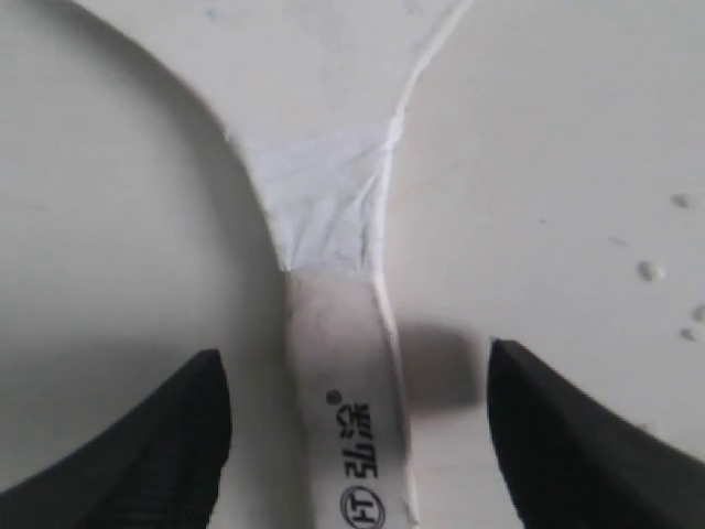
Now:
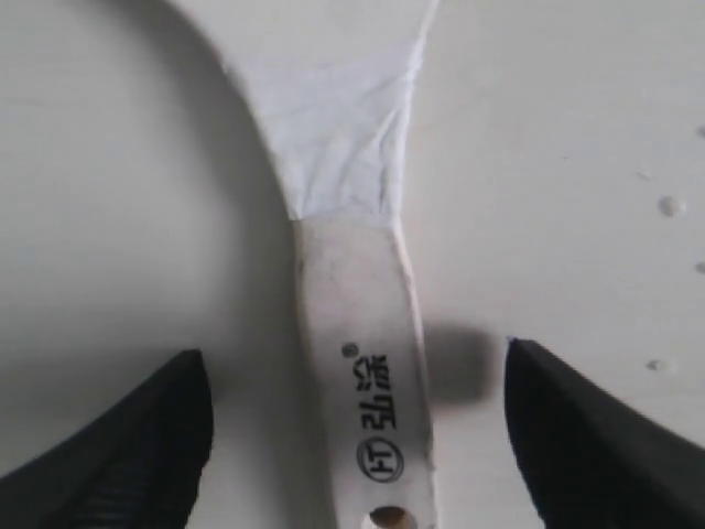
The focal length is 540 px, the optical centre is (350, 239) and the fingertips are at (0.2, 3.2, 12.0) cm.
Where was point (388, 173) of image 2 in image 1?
[368, 232]
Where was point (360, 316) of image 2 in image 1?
[343, 364]
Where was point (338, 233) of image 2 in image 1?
[324, 284]
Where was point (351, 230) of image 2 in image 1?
[336, 283]
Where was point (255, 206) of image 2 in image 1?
[253, 258]
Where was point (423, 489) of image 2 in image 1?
out of view
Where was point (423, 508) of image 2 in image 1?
out of view
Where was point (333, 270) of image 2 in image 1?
[318, 319]
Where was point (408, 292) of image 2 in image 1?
[388, 343]
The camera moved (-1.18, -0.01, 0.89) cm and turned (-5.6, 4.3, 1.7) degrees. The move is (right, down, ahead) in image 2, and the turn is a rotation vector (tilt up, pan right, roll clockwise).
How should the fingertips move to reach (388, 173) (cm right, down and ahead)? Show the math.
Same point in image 1: (368, 232)
Lens distortion: small
With the camera's turn undone = (368, 232) rotated by (5.6, -4.3, -1.7) degrees = (326, 179)
Disparity in x = 326 - 388 = -62 px
Pixels from centre = 326 - 350 = -24 px
Depth = (focal length * move right - pixels from centre * move ahead) / disparity = (540 * (-1.18) - (-24) * 0.89) / (-62) = (-637.2 - (-21.36)) / (-62) = -615.84 / (-62) = 9.9 cm
Right of the camera = (x - centre x) * depth / focal length = (388 - 350) * 9.9 / 540 = 0.7 cm
Down from the camera = (y - centre y) * depth / focal length = (173 - 239) * 9.9 / 540 = -1.2 cm
From the fingertips = (right, down, depth) - fingertips = (0.7, -1.2, 9.9) - (0.2, 3.2, 12.0) = (0.5, -4.4, -2.1) cm
Between the fingers? no
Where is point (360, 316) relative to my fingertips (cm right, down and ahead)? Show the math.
Same point in image 1: (343, 364)
Lens distortion: small
With the camera's turn undone = (343, 364) rotated by (5.6, -4.3, -1.7) degrees = (306, 311)
Disparity in x = 306 - 360 = -54 px
Pixels from centre = 306 - 350 = -44 px
Depth = (focal length * move right - pixels from centre * move ahead) / disparity = (540 * (-1.18) - (-44) * 0.89) / (-54) = (-637.2 - (-39.16)) / (-54) = -598.04 / (-54) = 11.1 cm
Right of the camera = (x - centre x) * depth / focal length = (360 - 350) * 11.1 / 540 = 0.2 cm
Down from the camera = (y - centre y) * depth / focal length = (316 - 239) * 11.1 / 540 = 1.6 cm
From the fingertips = (right, down, depth) - fingertips = (0.2, 1.6, 11.1) - (0.2, 3.2, 12.0) = (0.0, -1.6, -0.9) cm
Between the fingers? no
